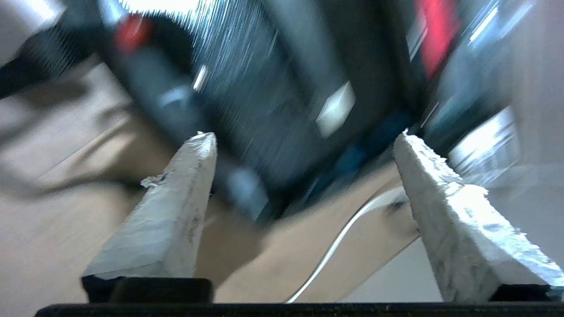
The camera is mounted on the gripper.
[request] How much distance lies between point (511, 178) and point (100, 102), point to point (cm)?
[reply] 81.8 centimetres
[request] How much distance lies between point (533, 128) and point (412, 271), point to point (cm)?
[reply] 38.2 centimetres
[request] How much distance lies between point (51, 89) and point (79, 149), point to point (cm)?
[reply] 7.0 centimetres
